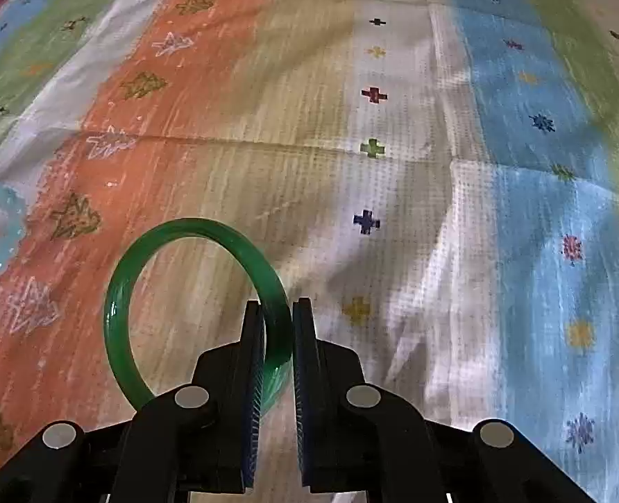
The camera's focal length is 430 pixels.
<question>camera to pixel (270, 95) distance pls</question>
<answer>Roughly 30.4cm.</answer>
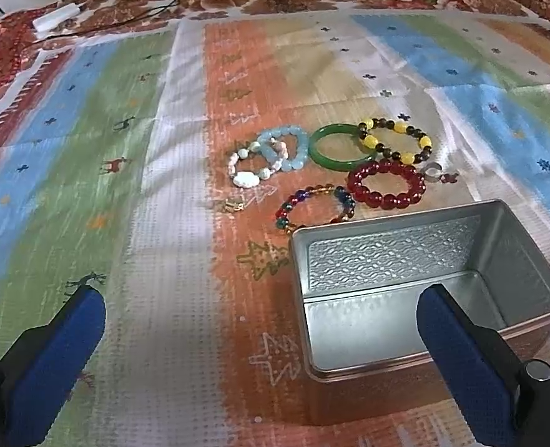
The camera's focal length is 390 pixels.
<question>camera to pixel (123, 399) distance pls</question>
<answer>Roughly 20.1cm.</answer>
